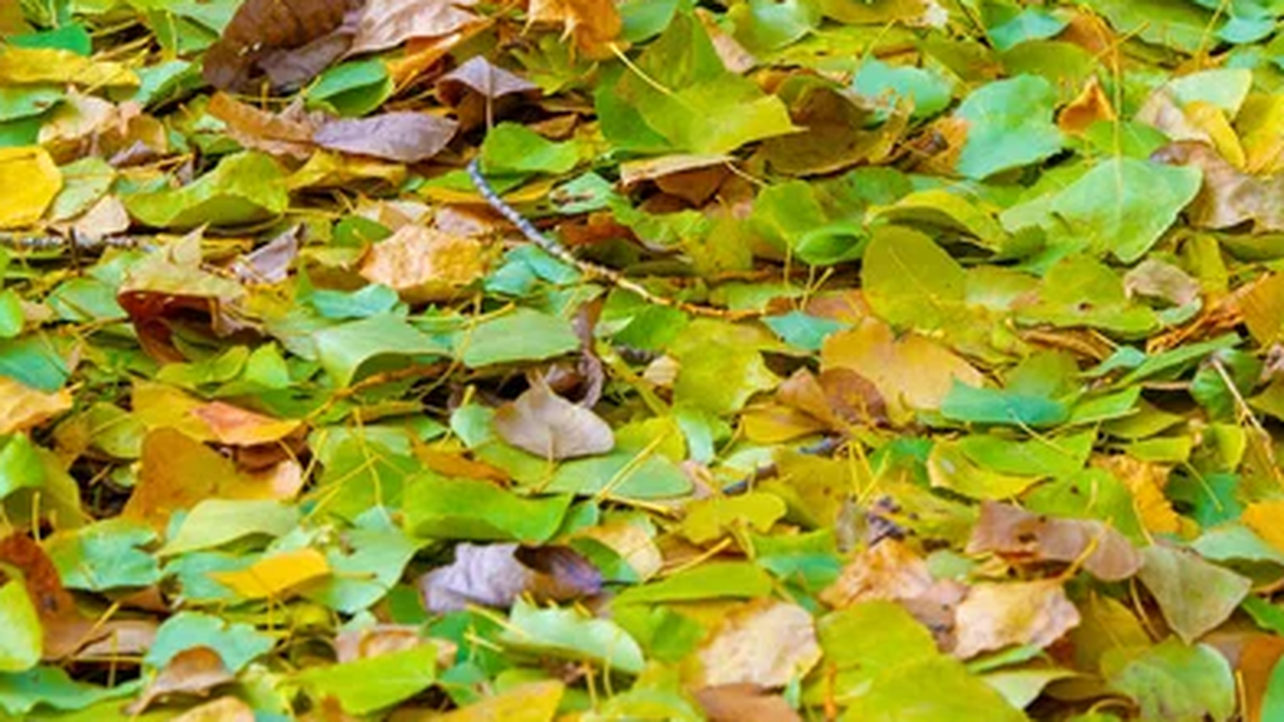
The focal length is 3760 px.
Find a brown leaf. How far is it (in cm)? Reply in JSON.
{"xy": [508, 576], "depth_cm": 118.4}
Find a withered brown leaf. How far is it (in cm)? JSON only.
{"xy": [292, 24], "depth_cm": 149.0}
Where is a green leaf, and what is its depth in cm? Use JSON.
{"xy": [929, 717], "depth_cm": 111.7}
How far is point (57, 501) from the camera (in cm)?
122.2
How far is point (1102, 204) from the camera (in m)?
1.381
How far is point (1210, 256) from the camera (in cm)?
137.0
